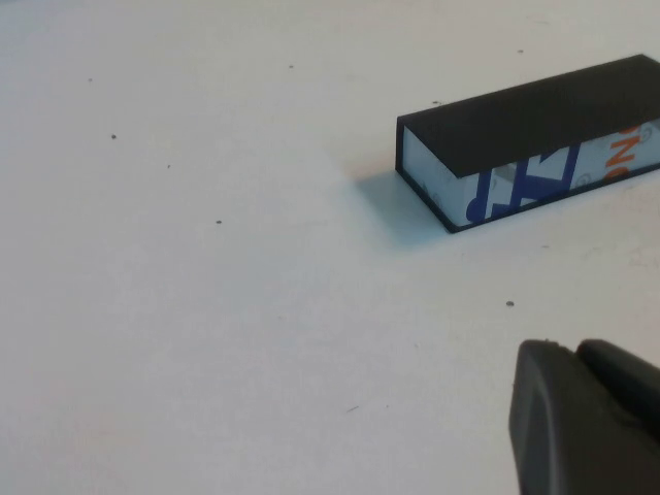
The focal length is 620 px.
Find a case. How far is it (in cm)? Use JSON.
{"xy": [535, 145], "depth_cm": 31.8}
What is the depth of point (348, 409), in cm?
25.2
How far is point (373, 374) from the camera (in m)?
0.263
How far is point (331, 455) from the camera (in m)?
0.238
